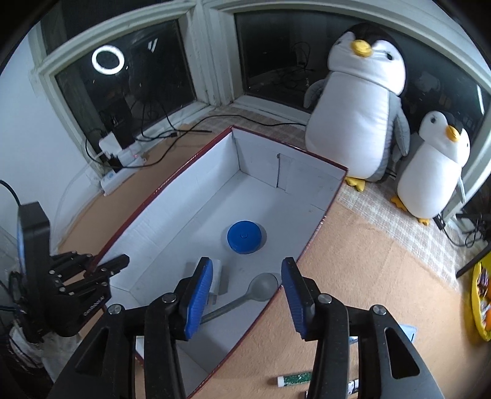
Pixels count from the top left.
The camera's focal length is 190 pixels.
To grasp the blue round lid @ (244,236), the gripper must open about 49 mm.
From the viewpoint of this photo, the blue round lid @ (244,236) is 271 mm away.
